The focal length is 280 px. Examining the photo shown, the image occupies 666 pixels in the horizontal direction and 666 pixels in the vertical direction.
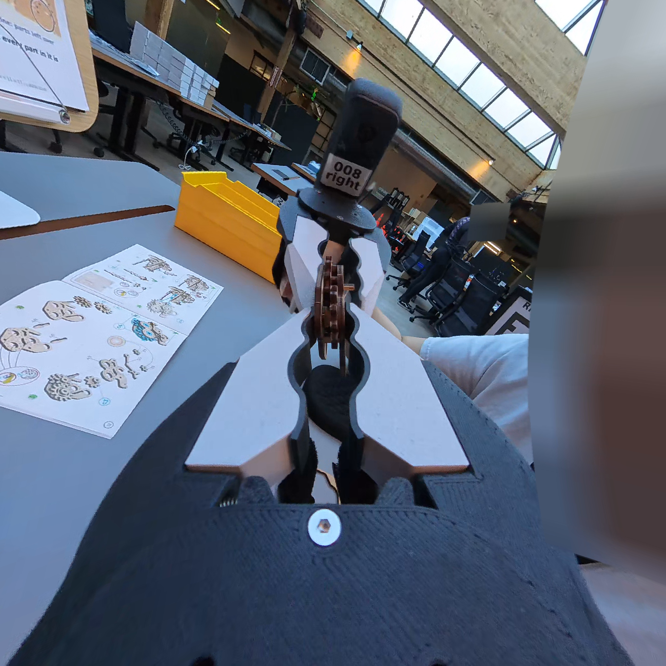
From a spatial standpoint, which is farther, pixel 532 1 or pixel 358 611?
pixel 532 1

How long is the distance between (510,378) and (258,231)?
48.6cm

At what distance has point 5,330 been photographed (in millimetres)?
241

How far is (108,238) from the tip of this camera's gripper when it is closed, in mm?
436

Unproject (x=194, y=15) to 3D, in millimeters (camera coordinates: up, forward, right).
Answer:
(5598, 4925, -2443)

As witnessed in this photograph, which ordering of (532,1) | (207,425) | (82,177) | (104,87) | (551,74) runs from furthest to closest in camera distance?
(551,74) > (532,1) > (104,87) > (82,177) > (207,425)

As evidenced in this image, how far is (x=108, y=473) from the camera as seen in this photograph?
209 mm

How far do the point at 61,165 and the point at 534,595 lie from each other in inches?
29.67

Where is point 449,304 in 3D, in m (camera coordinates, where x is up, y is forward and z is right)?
(0.355, 3.509, 1.466)

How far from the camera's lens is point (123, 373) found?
10.64 inches

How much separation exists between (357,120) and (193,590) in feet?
0.837

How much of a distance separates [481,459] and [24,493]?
26.7 cm

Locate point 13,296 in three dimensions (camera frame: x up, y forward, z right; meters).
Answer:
(0.036, 0.269, -0.307)

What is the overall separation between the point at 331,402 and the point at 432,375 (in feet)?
1.022

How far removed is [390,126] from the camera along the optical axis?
20.5cm

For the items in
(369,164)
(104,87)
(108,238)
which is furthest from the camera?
(104,87)

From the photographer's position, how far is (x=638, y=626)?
195 millimetres

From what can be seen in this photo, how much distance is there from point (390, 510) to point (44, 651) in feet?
0.182

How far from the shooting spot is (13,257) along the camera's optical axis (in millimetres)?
299

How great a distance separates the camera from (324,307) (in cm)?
12.9

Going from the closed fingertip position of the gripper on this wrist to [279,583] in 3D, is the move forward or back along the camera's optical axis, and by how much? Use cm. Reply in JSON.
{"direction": "back", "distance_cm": 10.9}

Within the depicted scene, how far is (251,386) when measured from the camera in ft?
0.280

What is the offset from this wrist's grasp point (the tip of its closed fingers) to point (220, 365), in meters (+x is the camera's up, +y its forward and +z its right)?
(-0.055, 0.198, -0.141)

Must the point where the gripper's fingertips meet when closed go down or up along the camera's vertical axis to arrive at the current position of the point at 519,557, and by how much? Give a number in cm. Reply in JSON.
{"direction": "down", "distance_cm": 5.4}

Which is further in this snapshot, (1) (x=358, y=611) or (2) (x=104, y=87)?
(2) (x=104, y=87)

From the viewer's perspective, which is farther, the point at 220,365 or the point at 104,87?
the point at 104,87

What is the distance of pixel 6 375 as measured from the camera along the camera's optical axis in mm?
218
